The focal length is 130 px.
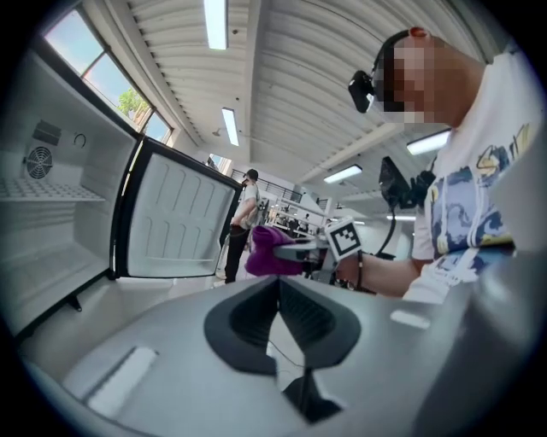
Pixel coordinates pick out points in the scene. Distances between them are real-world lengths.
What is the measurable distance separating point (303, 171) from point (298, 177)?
0.884 feet

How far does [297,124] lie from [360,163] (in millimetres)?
1552

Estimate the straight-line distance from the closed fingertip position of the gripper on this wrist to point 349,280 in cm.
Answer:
23.3

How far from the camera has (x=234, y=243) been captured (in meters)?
1.525

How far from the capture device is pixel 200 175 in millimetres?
375

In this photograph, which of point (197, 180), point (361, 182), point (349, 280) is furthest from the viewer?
point (361, 182)

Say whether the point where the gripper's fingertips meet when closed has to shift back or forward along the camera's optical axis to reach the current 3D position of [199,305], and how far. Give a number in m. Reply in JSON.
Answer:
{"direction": "back", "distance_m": 0.052}

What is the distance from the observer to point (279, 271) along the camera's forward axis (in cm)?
27.1

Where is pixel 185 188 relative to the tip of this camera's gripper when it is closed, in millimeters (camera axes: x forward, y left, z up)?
(240, 290, 137)

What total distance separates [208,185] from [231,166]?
396.2 centimetres

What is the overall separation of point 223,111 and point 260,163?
2.347 metres

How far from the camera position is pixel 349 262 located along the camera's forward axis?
0.246 meters

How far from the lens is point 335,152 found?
238.6 cm

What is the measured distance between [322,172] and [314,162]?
36.9 cm

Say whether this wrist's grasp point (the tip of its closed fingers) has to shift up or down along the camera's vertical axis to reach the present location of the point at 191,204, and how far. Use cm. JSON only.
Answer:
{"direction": "up", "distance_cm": 8.8}

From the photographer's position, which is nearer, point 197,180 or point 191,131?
point 197,180

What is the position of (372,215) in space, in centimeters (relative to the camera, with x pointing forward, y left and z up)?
(398.7, -344.4, -2.0)

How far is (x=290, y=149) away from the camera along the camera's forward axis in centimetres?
284.2

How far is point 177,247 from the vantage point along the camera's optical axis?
36.2 centimetres

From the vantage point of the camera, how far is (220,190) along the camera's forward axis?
444 millimetres

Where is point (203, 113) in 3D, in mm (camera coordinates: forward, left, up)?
(2155, 1575, 2212)

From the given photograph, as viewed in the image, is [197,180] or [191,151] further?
[191,151]

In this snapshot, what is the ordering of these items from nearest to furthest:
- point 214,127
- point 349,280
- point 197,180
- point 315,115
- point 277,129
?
point 349,280
point 197,180
point 315,115
point 277,129
point 214,127

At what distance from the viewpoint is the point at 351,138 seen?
5.984 ft

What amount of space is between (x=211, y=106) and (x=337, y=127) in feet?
7.726

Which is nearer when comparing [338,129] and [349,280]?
[349,280]

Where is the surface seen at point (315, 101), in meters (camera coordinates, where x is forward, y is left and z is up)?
(1.376, -0.541, 1.546)
